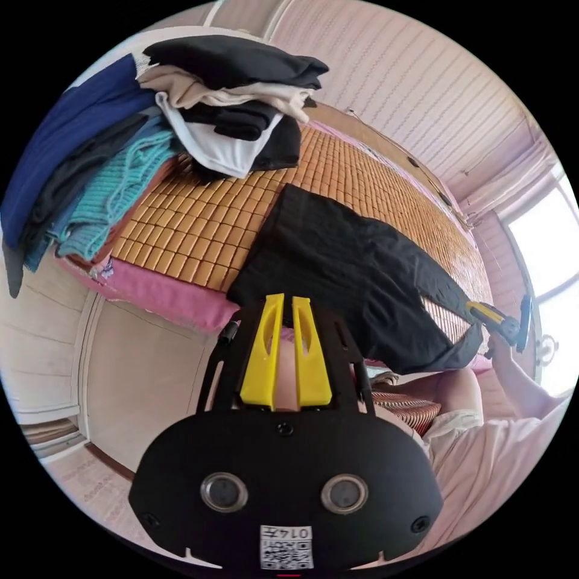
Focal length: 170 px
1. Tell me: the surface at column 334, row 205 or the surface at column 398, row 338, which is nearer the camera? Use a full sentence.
Comparing the surface at column 334, row 205 and the surface at column 398, row 338, the smaller distance from the camera belongs to the surface at column 398, row 338.
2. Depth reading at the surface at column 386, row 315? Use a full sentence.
The range from the camera to the surface at column 386, row 315 is 32.3 cm.
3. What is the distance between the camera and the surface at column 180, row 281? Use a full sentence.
Relative to the camera, the surface at column 180, row 281 sits at a depth of 24.5 cm.
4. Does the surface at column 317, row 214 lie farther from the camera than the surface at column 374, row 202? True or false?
false
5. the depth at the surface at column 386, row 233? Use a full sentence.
The distance between the lens and the surface at column 386, row 233 is 41.7 cm.
